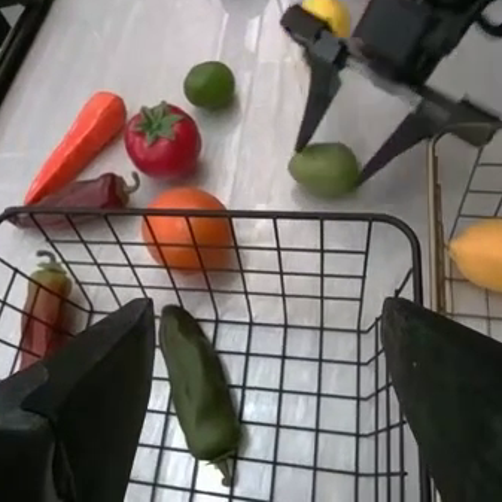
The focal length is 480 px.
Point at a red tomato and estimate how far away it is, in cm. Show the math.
Position in the image: (164, 143)
Edges: (125, 140), (200, 140)
Apparent size = 200 - 125 = 75 px
Real size ≈ 6.7 cm
Depth = focal length * real size / apparent size = 480 * 6.7 / 75 = 42.9 cm
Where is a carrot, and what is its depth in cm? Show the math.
Position in the image: (102, 119)
Edges: (43, 197), (118, 97)
Apparent size = sqrt((118 - 43)^2 + (197 - 97)^2) = 125 px
Real size ≈ 12.7 cm
Depth = focal length * real size / apparent size = 480 * 12.7 / 125 = 48.8 cm
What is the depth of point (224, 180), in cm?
46.3
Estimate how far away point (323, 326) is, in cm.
37.6
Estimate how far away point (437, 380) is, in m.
0.083
